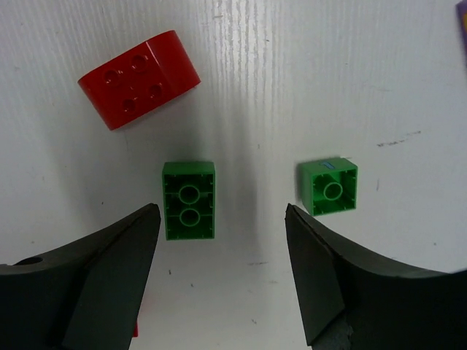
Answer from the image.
> How long is the lego at [153, 73] from one end to the other? A rough figure will do. Tell me briefly.
The longest side of the lego at [153, 73] is approximately 0.06 metres.
> For my lab report, what is the width of the green brick at [188, 181]? A rough figure will do. Tell me briefly.
Side to side, the width of the green brick at [188, 181] is about 0.03 metres.
> How long is the green brick at [188, 181] from one end to the other? A rough figure will do. Tell me briefly.
The object referred to as the green brick at [188, 181] is roughly 0.05 metres long.
